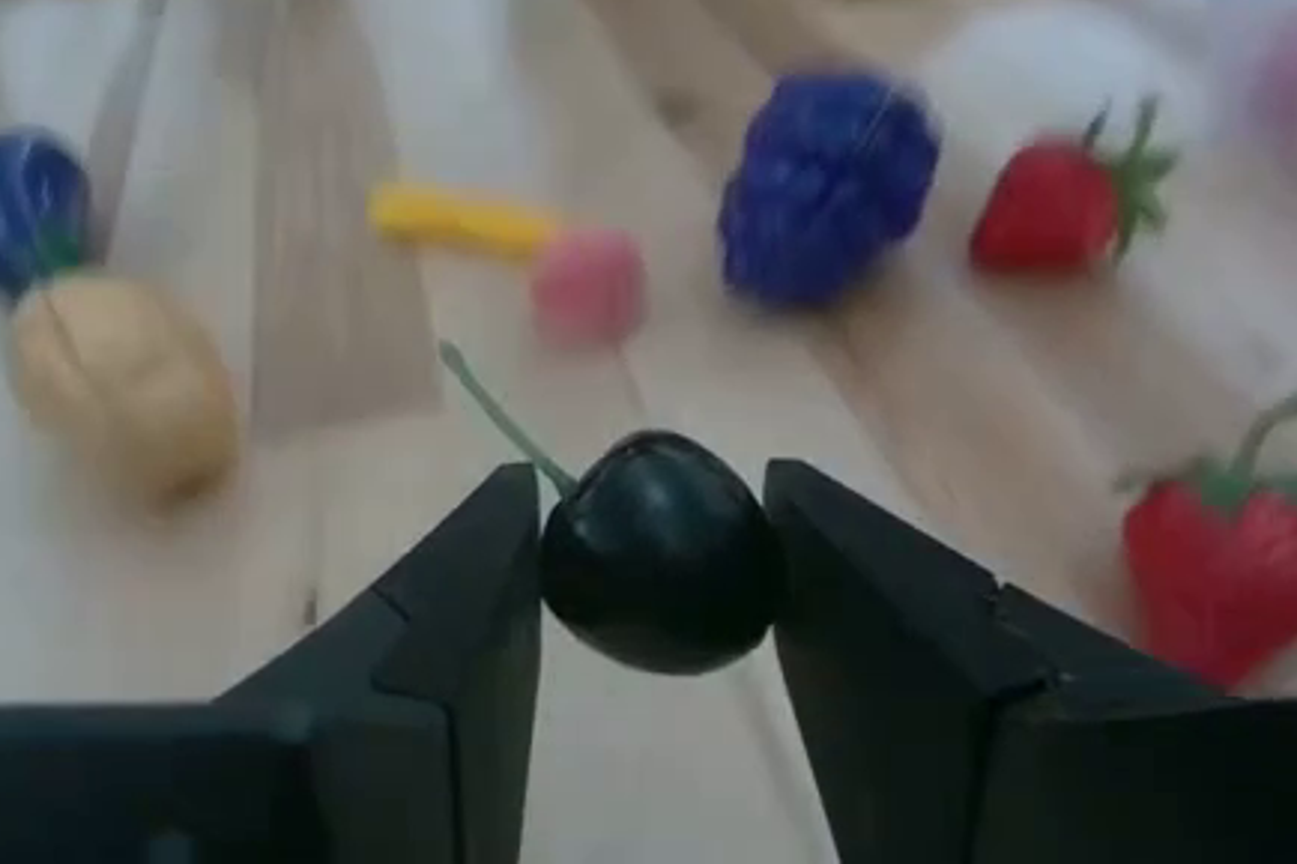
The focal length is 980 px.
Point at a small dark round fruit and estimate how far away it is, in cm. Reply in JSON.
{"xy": [658, 536], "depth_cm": 9.2}
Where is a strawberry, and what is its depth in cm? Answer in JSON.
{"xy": [1244, 539], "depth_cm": 15.4}
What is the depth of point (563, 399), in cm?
22.9
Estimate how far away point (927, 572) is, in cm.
7.6
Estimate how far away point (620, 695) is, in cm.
17.2
